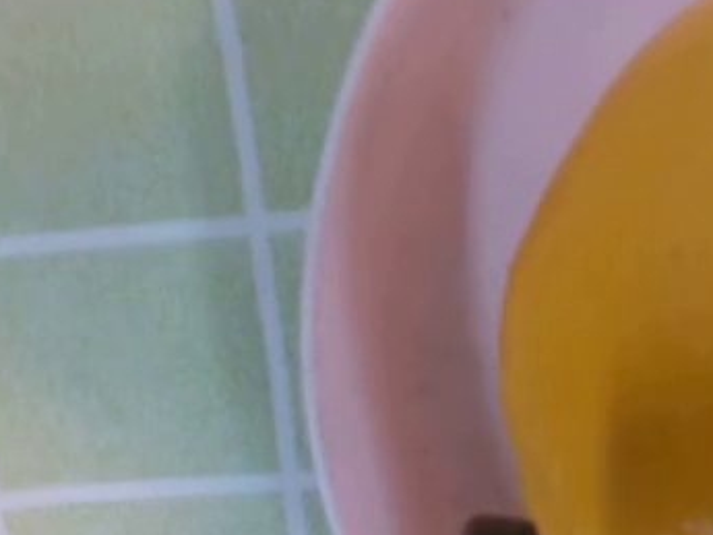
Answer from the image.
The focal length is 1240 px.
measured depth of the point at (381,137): 0.164 m
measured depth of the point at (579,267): 0.133 m
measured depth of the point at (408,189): 0.168 m
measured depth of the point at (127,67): 0.187 m
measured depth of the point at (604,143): 0.136 m
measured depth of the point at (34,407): 0.200 m
